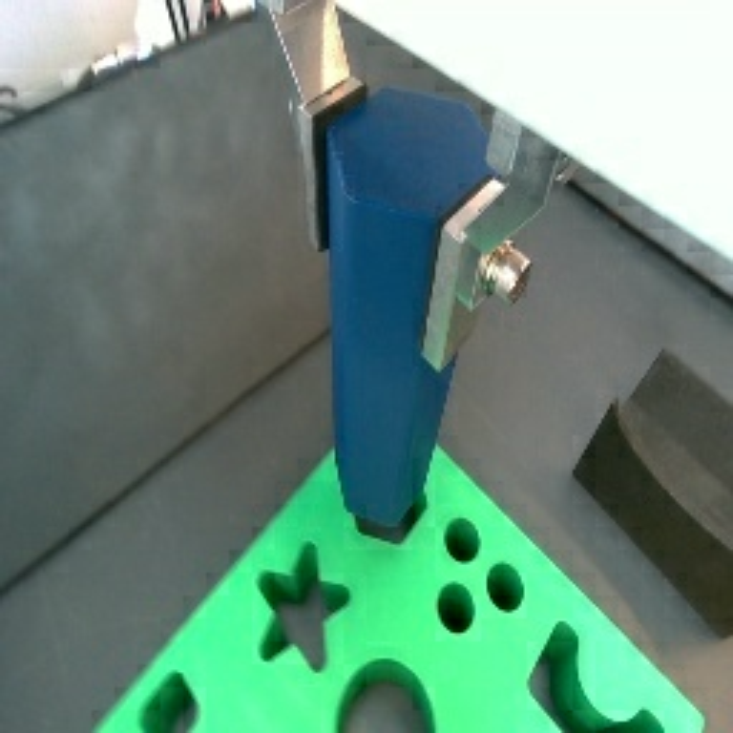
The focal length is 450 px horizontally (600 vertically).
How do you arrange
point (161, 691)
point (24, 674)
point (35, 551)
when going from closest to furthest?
point (161, 691), point (24, 674), point (35, 551)

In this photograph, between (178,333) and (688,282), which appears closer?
(178,333)

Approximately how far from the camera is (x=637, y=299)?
1.421 feet

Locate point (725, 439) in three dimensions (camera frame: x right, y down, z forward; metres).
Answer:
(0.277, 0.039, 0.335)

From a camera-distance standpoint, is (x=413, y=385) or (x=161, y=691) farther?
(x=161, y=691)

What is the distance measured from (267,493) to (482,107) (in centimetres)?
37.4

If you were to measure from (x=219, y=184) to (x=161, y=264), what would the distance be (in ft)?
0.223

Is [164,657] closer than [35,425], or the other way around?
[164,657]

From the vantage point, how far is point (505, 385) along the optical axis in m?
0.393

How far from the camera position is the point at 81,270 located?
1.082 ft

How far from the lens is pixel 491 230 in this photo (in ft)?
0.362

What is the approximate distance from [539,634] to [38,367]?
1.181 ft

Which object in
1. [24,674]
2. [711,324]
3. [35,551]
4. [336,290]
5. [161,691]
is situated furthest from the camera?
[711,324]

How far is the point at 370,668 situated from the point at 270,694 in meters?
0.058

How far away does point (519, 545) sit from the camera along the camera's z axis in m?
0.277

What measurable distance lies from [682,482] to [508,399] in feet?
0.444

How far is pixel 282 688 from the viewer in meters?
0.246

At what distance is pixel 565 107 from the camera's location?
74mm

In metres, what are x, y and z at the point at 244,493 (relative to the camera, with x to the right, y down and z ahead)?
(-0.089, 0.074, 0.354)

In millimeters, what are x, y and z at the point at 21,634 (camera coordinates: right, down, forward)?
(-235, 139, 311)

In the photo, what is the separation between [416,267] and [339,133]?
37mm

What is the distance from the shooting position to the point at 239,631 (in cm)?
26.0

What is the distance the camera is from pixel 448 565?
0.896 ft
